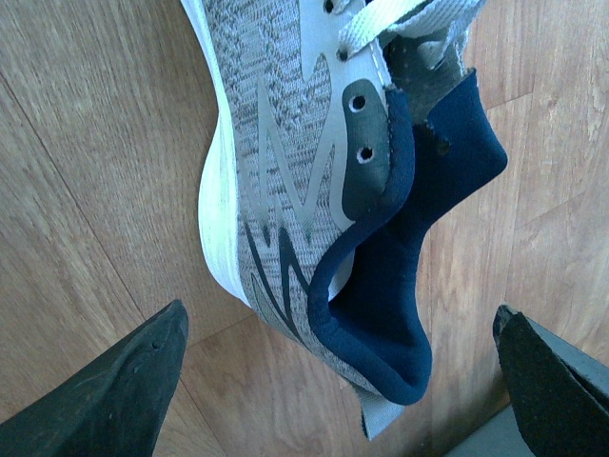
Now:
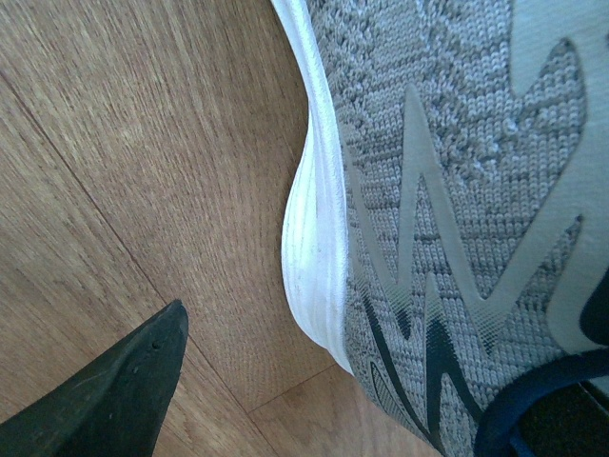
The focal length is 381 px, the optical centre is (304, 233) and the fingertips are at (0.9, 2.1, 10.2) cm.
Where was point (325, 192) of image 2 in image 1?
[224, 153]
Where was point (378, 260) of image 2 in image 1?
[250, 192]
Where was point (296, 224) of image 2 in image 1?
[208, 186]
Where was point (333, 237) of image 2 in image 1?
[228, 185]
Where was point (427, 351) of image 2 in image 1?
[280, 252]
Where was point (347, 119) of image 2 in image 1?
[230, 98]
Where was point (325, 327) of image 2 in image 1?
[226, 263]
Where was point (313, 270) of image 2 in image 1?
[218, 218]
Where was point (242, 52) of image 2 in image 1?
[171, 56]
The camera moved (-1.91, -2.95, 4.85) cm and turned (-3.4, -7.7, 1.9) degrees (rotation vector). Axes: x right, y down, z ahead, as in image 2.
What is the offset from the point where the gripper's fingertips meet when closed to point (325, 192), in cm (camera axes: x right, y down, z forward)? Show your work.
In image 1: (224, 153)
Lens distortion: small
With the camera's turn undone = (224, 153) rotated by (3.4, 7.7, -1.9) degrees = (273, 133)
Disparity in y = 133 − 192 = -59 px
Pixels from centre = 133 − 233 = -100 px
Depth = (focal length × move down − pixels from centre × move ahead) ÷ disparity = (381 × (-2.95) − (-100) × 4.85) ÷ (-59) = (-1123.95 − (-485)) ÷ (-59) = -638.95 ÷ (-59) = 10.8 cm
Right of the camera = (x − centre x) × depth ÷ focal length = (325 − 304) × 10.8 ÷ 381 = 0.6 cm
Down from the camera = (y − centre y) × depth ÷ focal length = (192 − 233) × 10.8 ÷ 381 = -1.2 cm
From the fingertips = (right, down, depth) − fingertips = (0.6, -1.2, 10.8) − (0.9, 2.1, 10.2) = (-0.3, -3.3, 0.6) cm
Between the fingers? no
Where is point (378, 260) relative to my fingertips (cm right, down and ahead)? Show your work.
In image 1: (250, 192)
Lens distortion: small
With the camera's turn undone = (250, 192) rotated by (3.4, 7.7, -1.9) degrees = (300, 170)
Disparity in y = 170 − 260 = -90 px
Pixels from centre = 170 − 233 = -63 px
Depth = (focal length × move down − pixels from centre × move ahead) ÷ disparity = (381 × (-2.95) − (-63) × 4.85) ÷ (-90) = (-1123.95 − (-305.55)) ÷ (-90) = -818.4 ÷ (-90) = 9.1 cm
Right of the camera = (x − centre x) × depth ÷ focal length = (378 − 304) × 9.1 ÷ 381 = 1.8 cm
Down from the camera = (y − centre y) × depth ÷ focal length = (260 − 233) × 9.1 ÷ 381 = 0.6 cm
From the fingertips = (right, down, depth) − fingertips = (1.8, 0.6, 9.1) − (0.9, 2.1, 10.2) = (0.9, -1.5, -1.1) cm
Between the fingers? no
